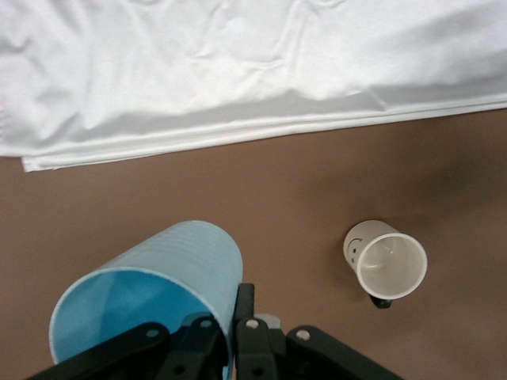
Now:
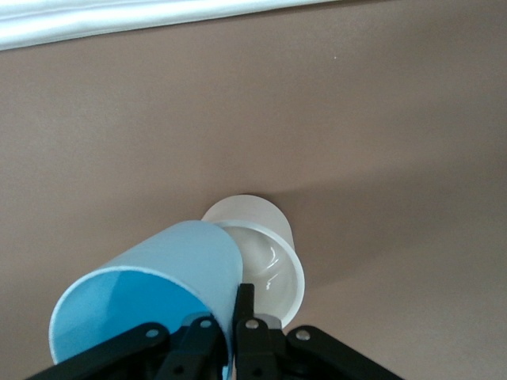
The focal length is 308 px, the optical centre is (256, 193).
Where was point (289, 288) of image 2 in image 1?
[415, 267]
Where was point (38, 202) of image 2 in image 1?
[242, 228]
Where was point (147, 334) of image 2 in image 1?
on the gripper
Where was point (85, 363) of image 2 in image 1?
on the gripper
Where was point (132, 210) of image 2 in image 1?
[301, 230]
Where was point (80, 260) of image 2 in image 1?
[264, 263]
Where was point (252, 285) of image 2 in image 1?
on the gripper
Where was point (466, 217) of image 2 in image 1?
[492, 227]
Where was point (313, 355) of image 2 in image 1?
on the gripper
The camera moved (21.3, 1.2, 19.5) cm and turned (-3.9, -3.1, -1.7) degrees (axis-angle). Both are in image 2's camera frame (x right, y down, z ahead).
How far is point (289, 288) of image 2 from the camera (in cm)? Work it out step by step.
In image 1: (415, 267)
Lens distortion: small
Corrected for the turn = (415, 267) rotated by (3.9, 3.1, 1.7) degrees = (432, 252)
Parallax in x = 432 - 289 = 143 px
Pixels from centre = 432 - 256 = 176 px
Depth = (focal length * move right - pixels from centre * move ahead) / parallax = (308 * 21.3 - 176 * 19.5) / 143 = (6560.4 - 3432) / 143 = 3128.4 / 143 = 21.9 cm
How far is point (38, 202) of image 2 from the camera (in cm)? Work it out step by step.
In image 1: (242, 228)
Lens distortion: small
Corrected for the turn = (242, 228) rotated by (3.9, 3.1, 1.7) degrees = (258, 207)
Parallax in x = 258 - 38 = 220 px
Pixels from centre = 258 - 256 = 2 px
Depth = (focal length * move right - pixels from centre * move ahead) / parallax = (308 * 21.3 - 2 * 19.5) / 220 = (6560.4 - 39) / 220 = 6521.4 / 220 = 29.6 cm
